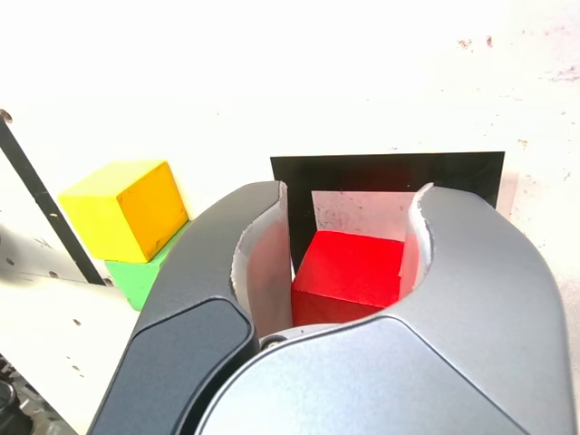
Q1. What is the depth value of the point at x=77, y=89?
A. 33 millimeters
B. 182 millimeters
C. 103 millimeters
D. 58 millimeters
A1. B

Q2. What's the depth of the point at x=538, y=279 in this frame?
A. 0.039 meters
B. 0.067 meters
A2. B

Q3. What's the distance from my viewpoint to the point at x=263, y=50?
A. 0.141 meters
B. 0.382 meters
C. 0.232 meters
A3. A

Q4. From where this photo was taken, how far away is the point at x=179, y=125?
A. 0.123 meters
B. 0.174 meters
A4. B

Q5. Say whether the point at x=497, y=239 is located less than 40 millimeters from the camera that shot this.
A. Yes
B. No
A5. B

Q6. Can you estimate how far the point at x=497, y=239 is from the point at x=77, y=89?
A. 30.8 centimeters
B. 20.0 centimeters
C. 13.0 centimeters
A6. B

